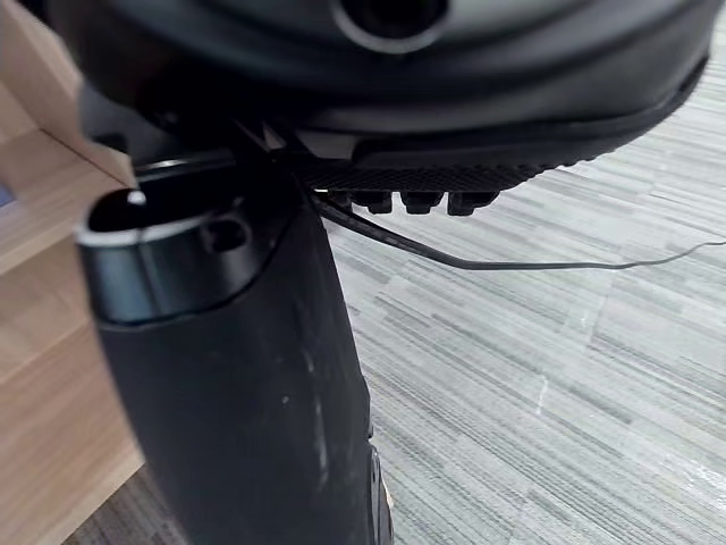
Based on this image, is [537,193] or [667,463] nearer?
[667,463]

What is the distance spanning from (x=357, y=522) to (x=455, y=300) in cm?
77.0

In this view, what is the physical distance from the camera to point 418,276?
2.900 feet

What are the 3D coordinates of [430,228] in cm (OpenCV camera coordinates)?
(17.1, -14.2, 97.6)

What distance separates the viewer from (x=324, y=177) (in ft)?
0.223

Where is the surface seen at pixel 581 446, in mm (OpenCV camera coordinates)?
(358, 286, 581)

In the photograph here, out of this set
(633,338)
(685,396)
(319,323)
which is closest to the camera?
(319,323)

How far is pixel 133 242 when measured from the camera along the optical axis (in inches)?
1.82

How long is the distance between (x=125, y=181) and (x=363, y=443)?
0.542 meters

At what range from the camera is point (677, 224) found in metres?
0.837

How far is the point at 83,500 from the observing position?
0.605 metres

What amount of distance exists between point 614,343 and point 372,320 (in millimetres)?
502

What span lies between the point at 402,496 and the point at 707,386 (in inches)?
22.70

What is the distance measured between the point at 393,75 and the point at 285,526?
75mm

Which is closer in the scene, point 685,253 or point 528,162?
point 528,162

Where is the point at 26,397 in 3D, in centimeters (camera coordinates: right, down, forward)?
(-46.4, 16.1, 45.0)

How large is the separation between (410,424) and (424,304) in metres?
0.279

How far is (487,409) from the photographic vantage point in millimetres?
648

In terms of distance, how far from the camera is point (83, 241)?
48mm

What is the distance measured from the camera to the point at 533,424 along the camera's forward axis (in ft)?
2.029

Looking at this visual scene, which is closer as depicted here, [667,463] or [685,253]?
[667,463]

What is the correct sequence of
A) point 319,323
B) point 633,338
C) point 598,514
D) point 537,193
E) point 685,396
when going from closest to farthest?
point 319,323 → point 598,514 → point 685,396 → point 633,338 → point 537,193

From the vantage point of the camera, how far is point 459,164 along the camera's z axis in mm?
61
